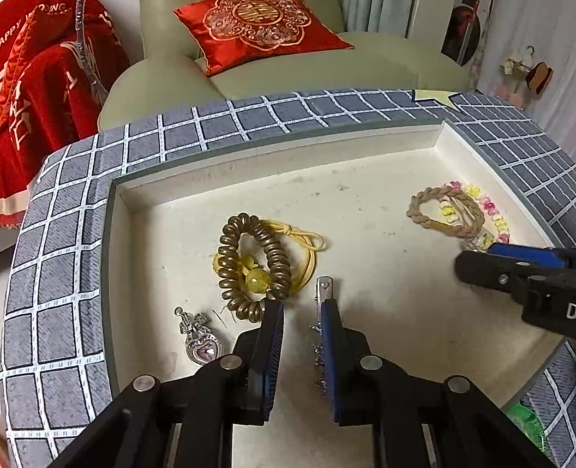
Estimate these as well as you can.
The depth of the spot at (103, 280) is 0.122 meters.
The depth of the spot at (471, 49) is 1.337 meters.
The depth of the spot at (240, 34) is 0.598 meters.
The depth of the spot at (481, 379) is 0.121 meters.
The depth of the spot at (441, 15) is 0.837 meters.
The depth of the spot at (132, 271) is 0.156 meters.
